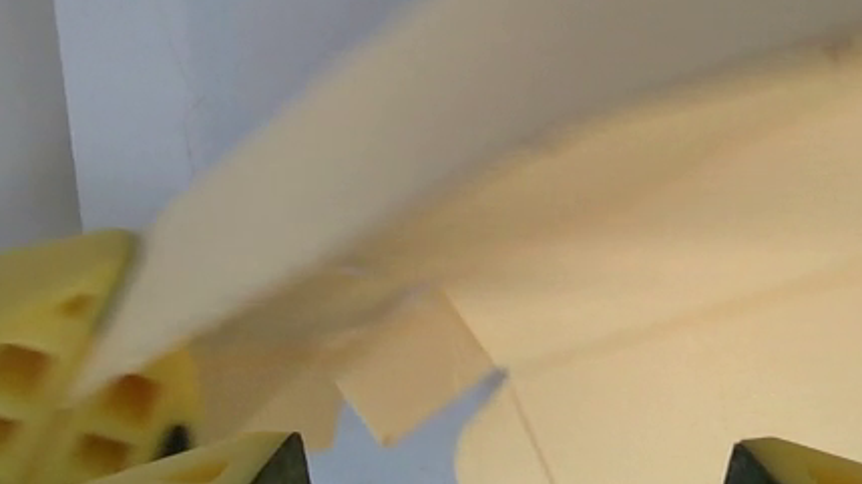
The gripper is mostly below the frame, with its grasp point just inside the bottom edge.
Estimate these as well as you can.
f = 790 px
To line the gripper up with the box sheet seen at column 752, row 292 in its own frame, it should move 6.4 centimeters to the right and 4.7 centimeters down.
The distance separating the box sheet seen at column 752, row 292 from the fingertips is 13.5 centimeters.
